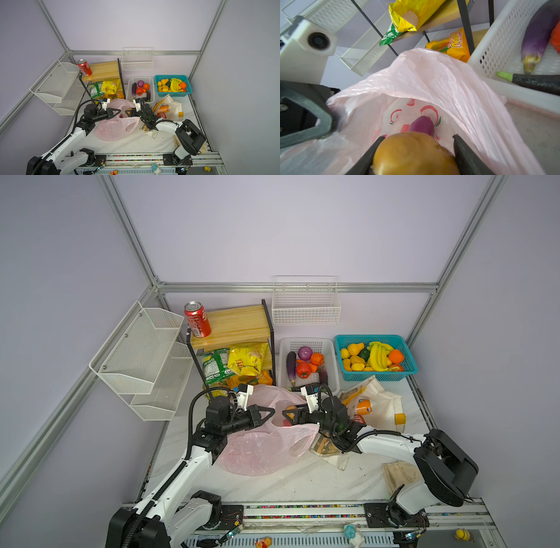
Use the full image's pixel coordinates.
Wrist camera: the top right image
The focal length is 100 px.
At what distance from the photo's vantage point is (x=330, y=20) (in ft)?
1.309

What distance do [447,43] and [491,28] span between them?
117mm

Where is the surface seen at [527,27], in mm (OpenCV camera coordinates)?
(264, -128, 235)

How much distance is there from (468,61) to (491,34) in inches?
3.04

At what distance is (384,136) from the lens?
24.3cm

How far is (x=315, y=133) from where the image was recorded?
0.091 metres

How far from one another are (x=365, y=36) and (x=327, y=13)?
14.6 cm

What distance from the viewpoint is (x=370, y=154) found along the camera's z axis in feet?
0.229

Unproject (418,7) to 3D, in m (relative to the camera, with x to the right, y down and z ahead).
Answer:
(0.000, -0.123, 0.168)

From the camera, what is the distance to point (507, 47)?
0.745 feet

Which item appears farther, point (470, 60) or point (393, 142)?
point (470, 60)

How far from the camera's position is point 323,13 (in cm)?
38.5

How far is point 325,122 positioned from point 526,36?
1.269 feet

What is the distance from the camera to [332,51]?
0.453 feet

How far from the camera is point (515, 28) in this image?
0.757ft

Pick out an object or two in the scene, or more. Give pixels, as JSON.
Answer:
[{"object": "potato", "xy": [413, 152]}]

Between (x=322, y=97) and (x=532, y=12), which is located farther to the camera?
(x=532, y=12)

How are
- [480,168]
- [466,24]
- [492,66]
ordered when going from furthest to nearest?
[492,66] > [466,24] > [480,168]
